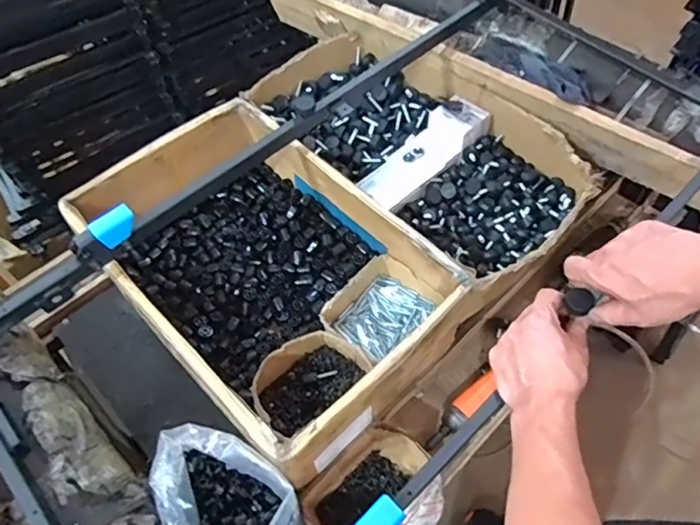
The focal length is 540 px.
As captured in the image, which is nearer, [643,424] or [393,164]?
[393,164]

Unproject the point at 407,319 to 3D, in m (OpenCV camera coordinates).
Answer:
(0.088, 0.088, 0.836)

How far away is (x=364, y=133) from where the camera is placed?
1030mm

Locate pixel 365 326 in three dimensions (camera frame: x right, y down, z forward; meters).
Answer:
(0.024, 0.101, 0.844)

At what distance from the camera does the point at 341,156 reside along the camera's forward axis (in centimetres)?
101.1

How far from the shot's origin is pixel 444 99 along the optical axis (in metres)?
1.008

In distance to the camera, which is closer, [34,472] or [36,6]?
[34,472]

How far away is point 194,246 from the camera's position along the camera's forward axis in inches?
36.49

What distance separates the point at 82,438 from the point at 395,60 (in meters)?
0.789

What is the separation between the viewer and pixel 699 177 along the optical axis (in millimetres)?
834

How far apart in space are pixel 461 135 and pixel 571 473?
66.5cm

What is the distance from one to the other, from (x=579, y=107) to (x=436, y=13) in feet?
1.219

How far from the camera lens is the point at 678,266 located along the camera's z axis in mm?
481

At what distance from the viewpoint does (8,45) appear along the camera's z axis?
1.290 m

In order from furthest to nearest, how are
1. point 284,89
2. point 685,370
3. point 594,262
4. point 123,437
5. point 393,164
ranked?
point 685,370 → point 284,89 → point 393,164 → point 123,437 → point 594,262

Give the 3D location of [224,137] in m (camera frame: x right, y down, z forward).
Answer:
(-0.219, -0.217, 0.939)

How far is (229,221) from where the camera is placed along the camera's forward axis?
3.138 ft

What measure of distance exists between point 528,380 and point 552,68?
2.061ft

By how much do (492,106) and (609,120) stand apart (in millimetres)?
197

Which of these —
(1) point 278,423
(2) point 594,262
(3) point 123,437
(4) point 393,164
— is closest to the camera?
(2) point 594,262

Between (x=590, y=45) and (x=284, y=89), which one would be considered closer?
(x=590, y=45)

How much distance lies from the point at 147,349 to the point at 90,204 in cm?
26.0

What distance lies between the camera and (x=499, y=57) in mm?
976
